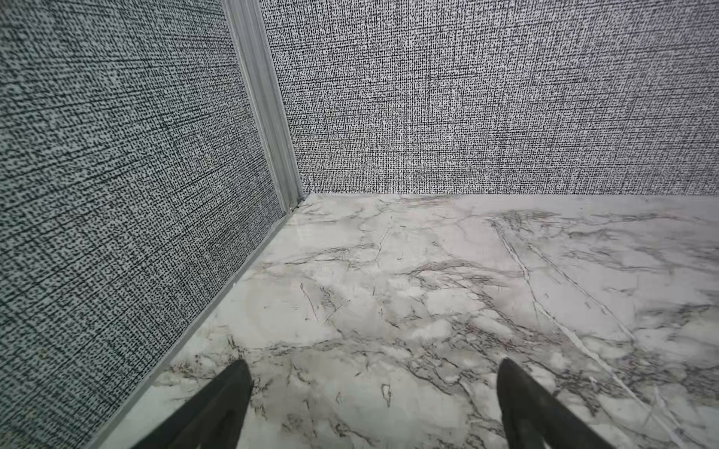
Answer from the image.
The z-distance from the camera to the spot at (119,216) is 26.2 centimeters.
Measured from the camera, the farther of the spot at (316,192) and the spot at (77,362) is the spot at (316,192).
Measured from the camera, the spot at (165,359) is 25.7 centimeters away.
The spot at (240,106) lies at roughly 42.9 centimeters from the camera.
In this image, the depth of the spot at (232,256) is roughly 41.8 centimeters.
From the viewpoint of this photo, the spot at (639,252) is 30.4 centimeters away.
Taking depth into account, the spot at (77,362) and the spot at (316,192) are 40.8 centimeters apart.
